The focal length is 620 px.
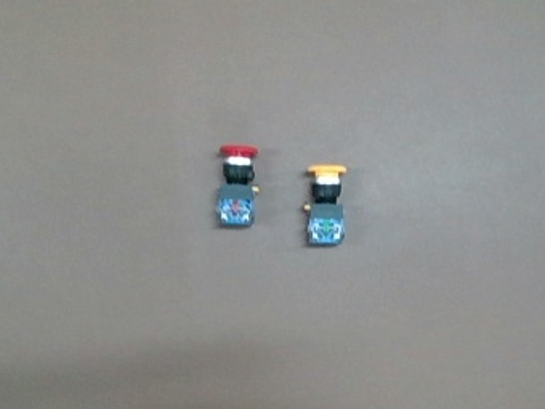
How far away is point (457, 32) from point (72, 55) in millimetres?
394

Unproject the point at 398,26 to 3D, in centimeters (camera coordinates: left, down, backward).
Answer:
(-12.9, -18.1, -64.7)

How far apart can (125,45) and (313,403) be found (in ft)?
1.356

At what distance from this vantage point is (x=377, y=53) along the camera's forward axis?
646 mm

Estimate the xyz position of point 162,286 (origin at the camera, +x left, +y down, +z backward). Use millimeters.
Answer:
(112, 84, -636)

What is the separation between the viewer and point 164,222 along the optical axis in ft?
2.100

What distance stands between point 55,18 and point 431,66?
38.7cm

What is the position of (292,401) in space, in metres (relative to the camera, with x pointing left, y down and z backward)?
(-0.021, 0.204, -0.625)

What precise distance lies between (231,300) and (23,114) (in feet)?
0.935

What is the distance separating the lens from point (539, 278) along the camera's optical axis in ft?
2.060

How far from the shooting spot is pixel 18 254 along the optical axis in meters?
0.641

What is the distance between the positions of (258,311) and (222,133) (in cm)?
18.6

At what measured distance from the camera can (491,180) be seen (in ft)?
2.085

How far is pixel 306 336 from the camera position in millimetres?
630

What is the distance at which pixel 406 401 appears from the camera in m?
0.623

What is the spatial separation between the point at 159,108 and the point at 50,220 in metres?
0.160

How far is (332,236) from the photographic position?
608 millimetres

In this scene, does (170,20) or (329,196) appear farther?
(170,20)

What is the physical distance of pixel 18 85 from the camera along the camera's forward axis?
0.652m
